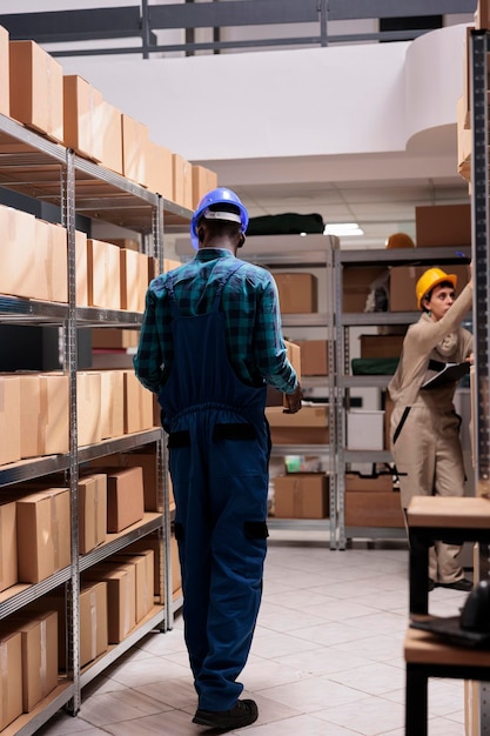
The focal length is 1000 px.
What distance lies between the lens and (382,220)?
41.8ft

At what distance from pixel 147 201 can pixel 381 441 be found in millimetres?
3379

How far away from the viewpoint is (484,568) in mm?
2768

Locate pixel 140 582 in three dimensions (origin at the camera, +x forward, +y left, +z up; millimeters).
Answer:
(4941, 517, -1060)

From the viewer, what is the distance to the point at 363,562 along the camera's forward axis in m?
7.26

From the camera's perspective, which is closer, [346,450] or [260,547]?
[260,547]

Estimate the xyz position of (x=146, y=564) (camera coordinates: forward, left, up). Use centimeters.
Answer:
(506, 50, -100)

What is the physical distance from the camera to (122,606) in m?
4.62

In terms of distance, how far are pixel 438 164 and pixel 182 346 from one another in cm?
487

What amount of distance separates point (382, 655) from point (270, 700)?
0.85m

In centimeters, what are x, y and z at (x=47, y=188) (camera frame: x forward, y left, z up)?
(465, 92, 83)

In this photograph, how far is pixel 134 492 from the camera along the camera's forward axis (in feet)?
16.1

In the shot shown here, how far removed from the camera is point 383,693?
423 centimetres

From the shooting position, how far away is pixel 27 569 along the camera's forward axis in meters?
3.60

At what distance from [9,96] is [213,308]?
106 centimetres

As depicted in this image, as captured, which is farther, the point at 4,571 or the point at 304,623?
the point at 304,623

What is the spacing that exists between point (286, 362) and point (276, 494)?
14.5 ft

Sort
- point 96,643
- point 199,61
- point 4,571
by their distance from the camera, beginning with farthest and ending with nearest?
1. point 199,61
2. point 96,643
3. point 4,571

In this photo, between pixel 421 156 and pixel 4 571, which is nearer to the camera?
pixel 4 571

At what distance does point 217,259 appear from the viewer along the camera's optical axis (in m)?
3.86

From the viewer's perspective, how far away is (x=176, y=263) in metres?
5.89

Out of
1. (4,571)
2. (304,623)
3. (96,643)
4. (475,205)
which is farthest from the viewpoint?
(304,623)

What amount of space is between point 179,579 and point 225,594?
208cm
